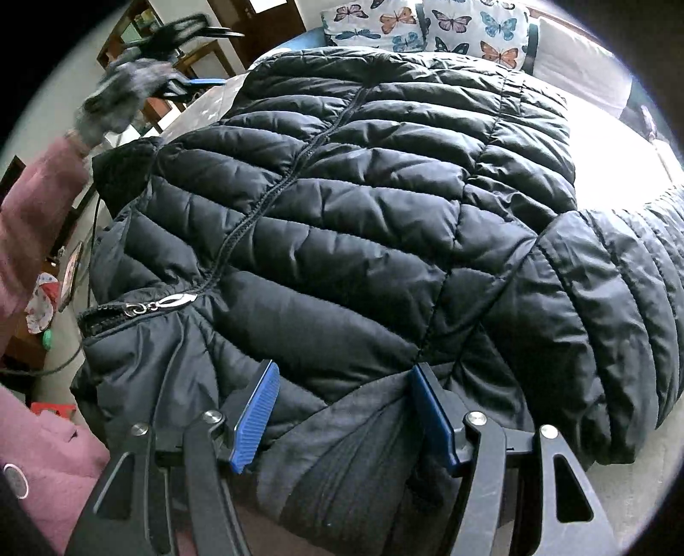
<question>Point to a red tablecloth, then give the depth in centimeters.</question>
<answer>I can't answer that: there isn't a red tablecloth in the photo.</answer>
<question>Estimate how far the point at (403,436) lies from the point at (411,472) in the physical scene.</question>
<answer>1.7 cm</answer>
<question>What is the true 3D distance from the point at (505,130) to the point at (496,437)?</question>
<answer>21.3 cm</answer>
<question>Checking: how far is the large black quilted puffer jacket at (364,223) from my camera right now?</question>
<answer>14.8 cm</answer>
